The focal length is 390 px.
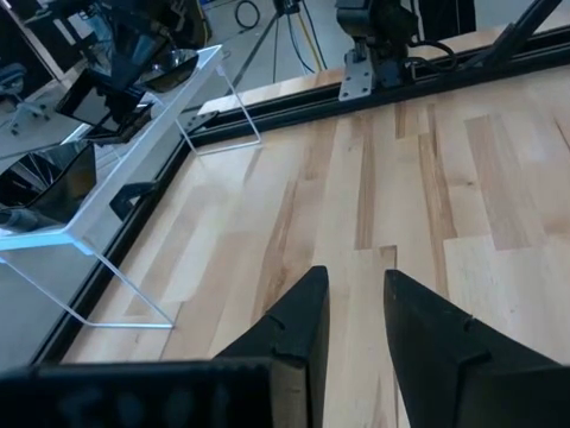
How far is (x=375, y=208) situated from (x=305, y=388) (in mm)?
370

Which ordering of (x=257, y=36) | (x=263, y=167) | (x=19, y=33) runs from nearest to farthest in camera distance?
(x=263, y=167)
(x=257, y=36)
(x=19, y=33)

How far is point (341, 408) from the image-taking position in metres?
0.28

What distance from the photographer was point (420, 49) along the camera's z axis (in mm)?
611

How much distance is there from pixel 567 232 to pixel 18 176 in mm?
478

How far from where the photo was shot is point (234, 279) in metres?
0.42

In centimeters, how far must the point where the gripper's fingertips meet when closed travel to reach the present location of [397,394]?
20.6

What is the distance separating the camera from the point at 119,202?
0.60 meters

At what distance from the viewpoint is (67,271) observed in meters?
0.48

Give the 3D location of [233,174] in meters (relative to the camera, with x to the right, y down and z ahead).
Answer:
(-0.075, -0.059, 0.582)

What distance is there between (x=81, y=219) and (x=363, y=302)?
0.792 ft

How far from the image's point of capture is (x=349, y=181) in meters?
0.47

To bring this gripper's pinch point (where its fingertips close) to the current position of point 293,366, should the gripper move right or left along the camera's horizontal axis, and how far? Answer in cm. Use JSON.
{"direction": "left", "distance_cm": 2.0}

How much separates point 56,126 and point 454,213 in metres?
4.11

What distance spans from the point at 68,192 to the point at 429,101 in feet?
1.48

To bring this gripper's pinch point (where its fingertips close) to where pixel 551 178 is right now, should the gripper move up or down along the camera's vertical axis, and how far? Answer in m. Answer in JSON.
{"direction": "up", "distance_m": 0.055}

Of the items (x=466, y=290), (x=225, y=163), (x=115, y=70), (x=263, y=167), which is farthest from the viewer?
(x=225, y=163)

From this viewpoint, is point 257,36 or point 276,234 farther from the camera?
point 257,36

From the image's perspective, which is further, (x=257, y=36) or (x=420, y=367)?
(x=257, y=36)

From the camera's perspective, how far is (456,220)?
1.182 ft

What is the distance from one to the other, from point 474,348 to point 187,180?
0.60 meters

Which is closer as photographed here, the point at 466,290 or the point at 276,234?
the point at 466,290

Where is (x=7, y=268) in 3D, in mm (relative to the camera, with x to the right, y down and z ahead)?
(-1655, 326, 2464)

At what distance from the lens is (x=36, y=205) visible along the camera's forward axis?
305mm

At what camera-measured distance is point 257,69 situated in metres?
3.31

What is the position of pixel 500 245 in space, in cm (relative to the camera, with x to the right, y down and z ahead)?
(19.1, 2.8, 32.2)

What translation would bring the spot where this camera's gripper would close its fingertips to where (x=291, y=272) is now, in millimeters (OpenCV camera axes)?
(-14, 40, 288)
